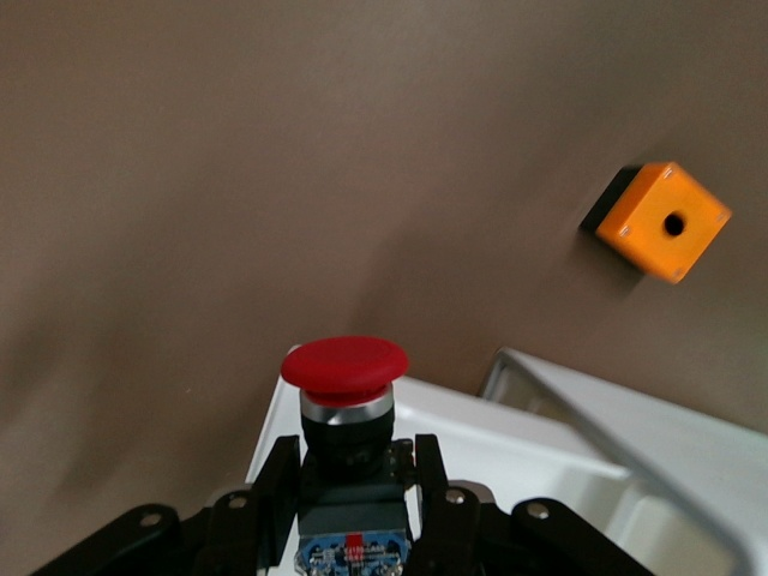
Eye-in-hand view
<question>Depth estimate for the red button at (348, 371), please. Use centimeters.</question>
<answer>In camera coordinates, the red button at (348, 371) has a depth of 13.4 centimeters.</answer>
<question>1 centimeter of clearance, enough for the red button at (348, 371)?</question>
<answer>No</answer>
